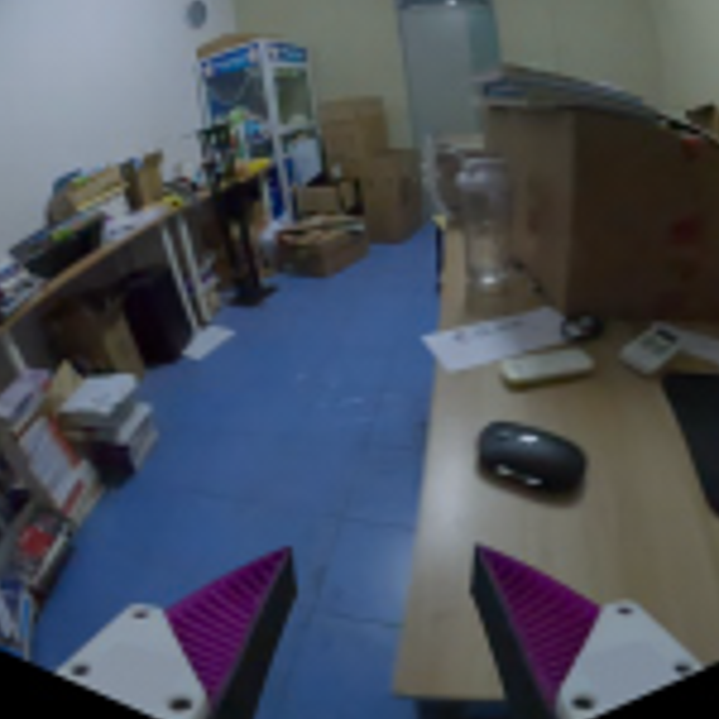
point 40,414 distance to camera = 1102 mm
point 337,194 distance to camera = 3034 mm
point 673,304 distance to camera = 519 mm
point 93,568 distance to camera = 1045 mm
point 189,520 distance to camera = 1214 mm
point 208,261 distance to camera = 2697 mm
